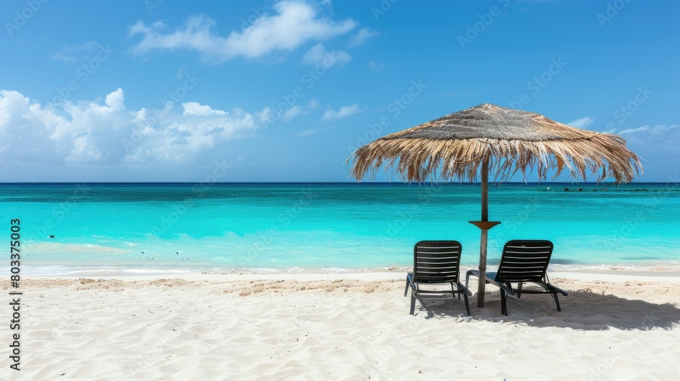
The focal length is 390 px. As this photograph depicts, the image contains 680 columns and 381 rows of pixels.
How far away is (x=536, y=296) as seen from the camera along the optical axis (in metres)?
5.33

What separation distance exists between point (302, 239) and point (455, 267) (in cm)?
810

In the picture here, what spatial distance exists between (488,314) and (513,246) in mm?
823

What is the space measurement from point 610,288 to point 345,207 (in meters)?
21.1

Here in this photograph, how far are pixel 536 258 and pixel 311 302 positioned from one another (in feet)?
9.00

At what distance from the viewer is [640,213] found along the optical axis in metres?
21.2

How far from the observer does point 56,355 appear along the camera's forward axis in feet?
10.3

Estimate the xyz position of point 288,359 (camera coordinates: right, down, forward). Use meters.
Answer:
(-0.41, 1.35, 3.14)

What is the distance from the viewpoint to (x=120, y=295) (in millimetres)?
5270

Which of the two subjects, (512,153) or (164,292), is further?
(164,292)

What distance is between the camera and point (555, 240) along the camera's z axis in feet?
40.2

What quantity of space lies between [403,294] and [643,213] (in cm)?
2210

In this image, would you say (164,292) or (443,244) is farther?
(164,292)

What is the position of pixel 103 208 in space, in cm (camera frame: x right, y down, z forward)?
(-1502, 114, 2502)

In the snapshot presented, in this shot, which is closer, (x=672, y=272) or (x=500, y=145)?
(x=500, y=145)

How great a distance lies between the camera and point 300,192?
59781mm

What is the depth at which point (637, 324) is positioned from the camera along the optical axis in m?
4.05

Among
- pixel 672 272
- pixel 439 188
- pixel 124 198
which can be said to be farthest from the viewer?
pixel 439 188

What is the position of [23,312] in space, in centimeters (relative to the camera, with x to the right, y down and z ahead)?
(-343, 132, 427)

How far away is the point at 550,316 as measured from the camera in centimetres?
431

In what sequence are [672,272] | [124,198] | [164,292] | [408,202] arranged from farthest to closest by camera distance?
[124,198] → [408,202] → [672,272] → [164,292]

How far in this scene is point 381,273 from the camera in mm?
7453

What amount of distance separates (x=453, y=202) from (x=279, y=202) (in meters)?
14.4
